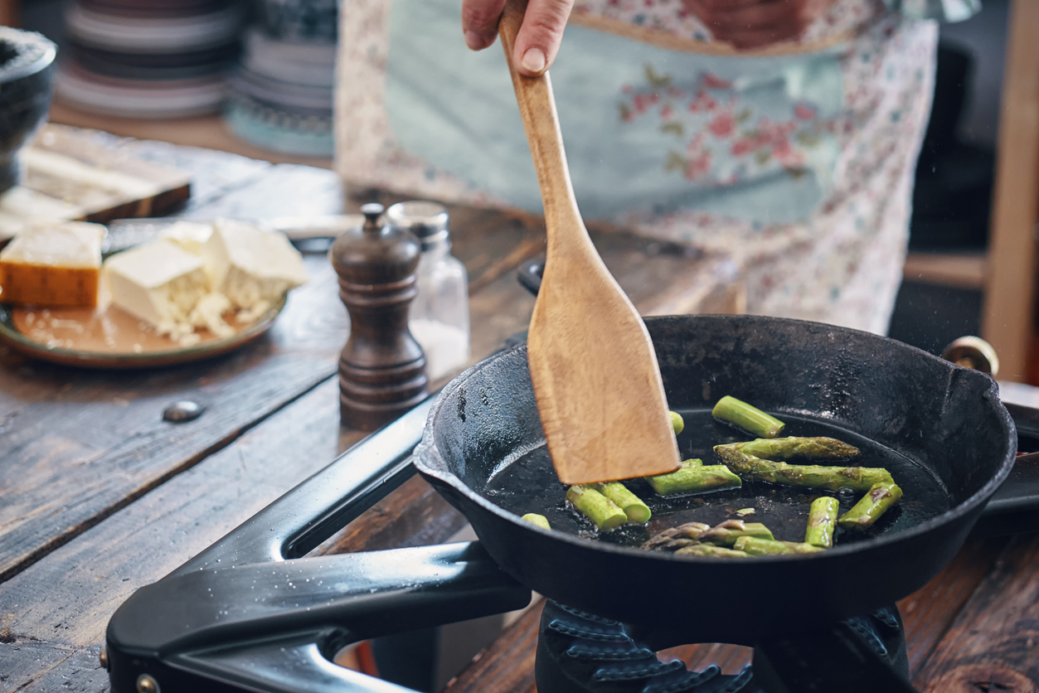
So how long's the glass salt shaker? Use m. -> 0.101
